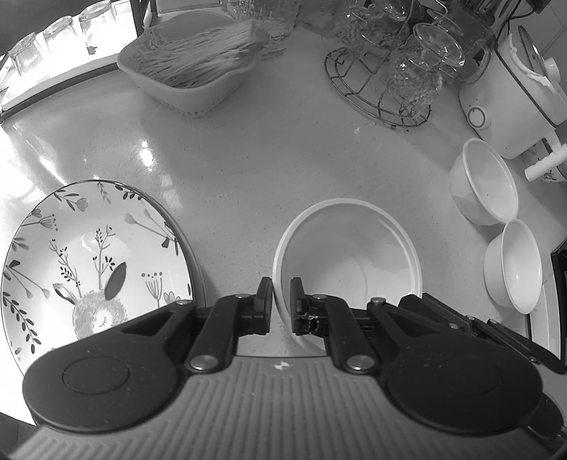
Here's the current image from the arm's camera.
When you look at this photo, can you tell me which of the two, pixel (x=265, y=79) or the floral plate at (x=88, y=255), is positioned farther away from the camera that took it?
pixel (x=265, y=79)
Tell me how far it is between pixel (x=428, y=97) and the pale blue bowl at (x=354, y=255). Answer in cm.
19.9 centimeters
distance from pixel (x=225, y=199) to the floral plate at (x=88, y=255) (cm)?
12.9 centimeters
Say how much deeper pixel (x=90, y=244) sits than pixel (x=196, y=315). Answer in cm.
8.2 centimeters
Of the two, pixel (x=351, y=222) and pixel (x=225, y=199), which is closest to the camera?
pixel (x=351, y=222)
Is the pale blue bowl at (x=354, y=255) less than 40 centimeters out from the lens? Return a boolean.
true
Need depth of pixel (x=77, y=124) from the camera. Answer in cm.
23.2 centimeters
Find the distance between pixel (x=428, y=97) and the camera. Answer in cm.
24.1 centimeters
